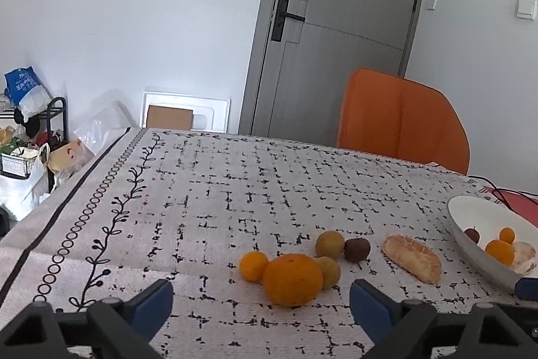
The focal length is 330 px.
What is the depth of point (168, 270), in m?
0.24
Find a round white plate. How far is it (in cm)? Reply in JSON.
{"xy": [481, 214], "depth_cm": 40.0}
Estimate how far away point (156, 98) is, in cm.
160.5
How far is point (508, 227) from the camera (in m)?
0.39
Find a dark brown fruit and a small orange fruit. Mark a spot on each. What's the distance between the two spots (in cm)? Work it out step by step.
Dark brown fruit: pixel (358, 246), depth ≈ 29.1 cm
Small orange fruit: pixel (292, 280), depth ≈ 22.6 cm
Difference across the image ≈ 6.8 cm
Depth difference = 29.1 − 22.6 = 6.5 cm
Straight-line distance = √(difference across the image² + depth difference²) = √(6.8² + 6.5²) = 9.4 cm
